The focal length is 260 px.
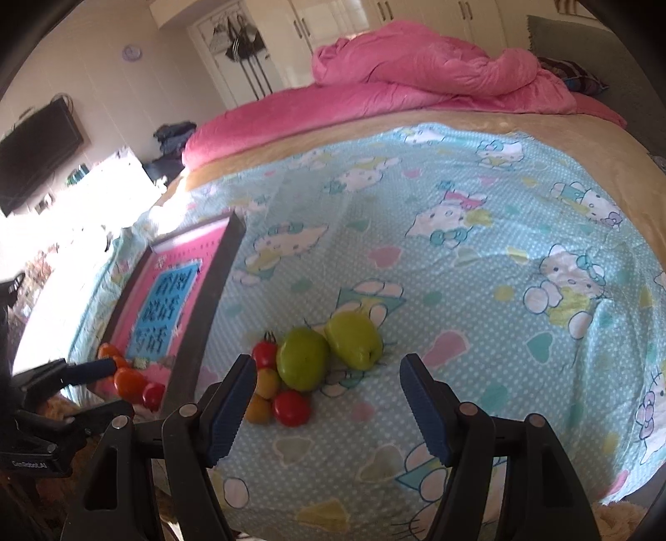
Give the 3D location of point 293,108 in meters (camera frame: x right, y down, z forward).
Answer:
(-0.112, -0.561, 0.632)

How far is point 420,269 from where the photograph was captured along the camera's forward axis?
23.4cm

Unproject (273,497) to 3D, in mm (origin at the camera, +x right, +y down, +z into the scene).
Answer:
(-42, 153, 141)

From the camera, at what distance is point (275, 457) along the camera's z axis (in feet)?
0.54

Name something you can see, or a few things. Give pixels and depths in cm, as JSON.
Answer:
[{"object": "cartoon-print sheet", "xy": [458, 250], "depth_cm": 23.1}]

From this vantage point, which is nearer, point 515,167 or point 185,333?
point 185,333

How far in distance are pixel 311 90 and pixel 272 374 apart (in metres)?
0.88

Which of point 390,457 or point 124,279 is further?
point 124,279

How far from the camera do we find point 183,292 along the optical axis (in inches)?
12.37

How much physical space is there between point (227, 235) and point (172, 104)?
2670mm

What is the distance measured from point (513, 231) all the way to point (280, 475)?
0.32 meters

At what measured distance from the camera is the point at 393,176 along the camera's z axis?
346 mm

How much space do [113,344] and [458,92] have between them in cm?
89.1

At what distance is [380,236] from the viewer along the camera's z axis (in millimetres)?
277

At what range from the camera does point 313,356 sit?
189mm

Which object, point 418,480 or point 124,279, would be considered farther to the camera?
point 124,279

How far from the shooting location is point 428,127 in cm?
37.7

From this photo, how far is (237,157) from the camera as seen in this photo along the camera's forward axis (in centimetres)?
66.8
